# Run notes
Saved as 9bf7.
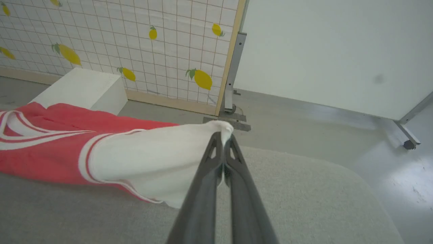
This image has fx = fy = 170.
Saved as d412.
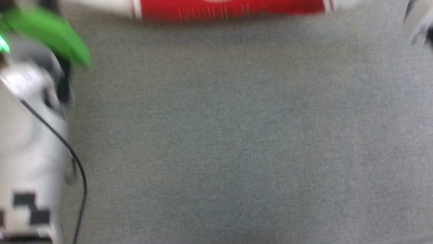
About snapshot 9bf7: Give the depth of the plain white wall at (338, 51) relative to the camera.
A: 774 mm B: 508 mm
A
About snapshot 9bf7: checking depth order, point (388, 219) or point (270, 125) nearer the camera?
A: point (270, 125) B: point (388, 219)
B
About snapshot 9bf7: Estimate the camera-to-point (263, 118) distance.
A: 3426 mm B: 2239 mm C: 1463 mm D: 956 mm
D
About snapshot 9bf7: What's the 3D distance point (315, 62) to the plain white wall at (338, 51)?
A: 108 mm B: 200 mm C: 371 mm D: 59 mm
A
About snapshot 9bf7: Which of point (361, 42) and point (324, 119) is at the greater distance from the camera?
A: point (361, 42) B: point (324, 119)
B
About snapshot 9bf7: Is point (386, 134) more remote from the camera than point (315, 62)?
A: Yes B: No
A
